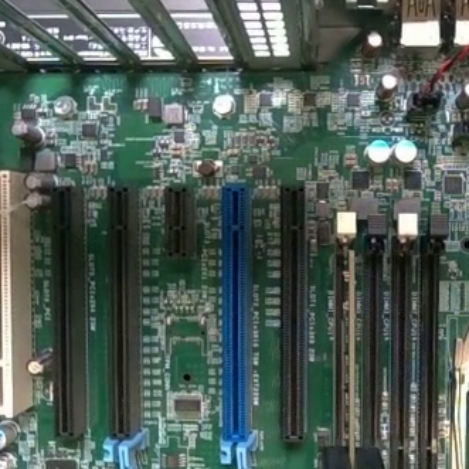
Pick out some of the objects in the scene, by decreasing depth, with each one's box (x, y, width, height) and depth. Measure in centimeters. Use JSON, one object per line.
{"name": "black memory slot", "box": [361, 237, 23, 209], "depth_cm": 20.3}
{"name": "black memory slot", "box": [333, 245, 14, 201], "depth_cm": 20.2}
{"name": "black memory slot", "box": [51, 187, 37, 251], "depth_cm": 20.2}
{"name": "black expansion slot", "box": [281, 187, 28, 255], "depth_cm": 20.2}
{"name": "black expansion slot", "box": [108, 187, 34, 251], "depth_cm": 20.1}
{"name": "black expansion slot", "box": [163, 186, 34, 72], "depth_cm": 20.0}

